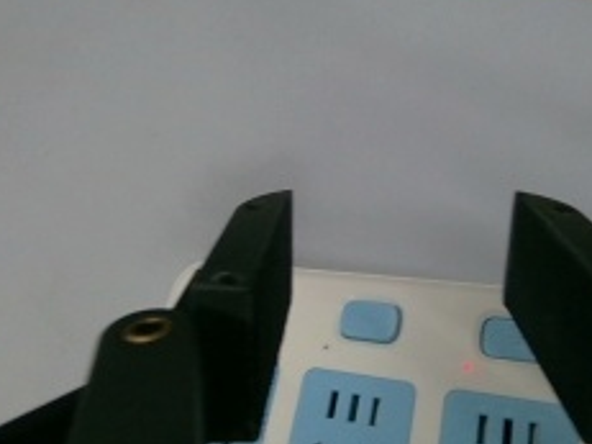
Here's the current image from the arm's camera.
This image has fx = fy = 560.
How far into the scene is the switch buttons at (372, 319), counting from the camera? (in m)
0.167 m
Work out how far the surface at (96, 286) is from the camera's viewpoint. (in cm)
25.3 cm
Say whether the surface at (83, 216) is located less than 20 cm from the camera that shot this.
No
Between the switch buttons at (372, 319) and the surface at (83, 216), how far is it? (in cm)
16.8 cm
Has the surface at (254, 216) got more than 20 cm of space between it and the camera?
No
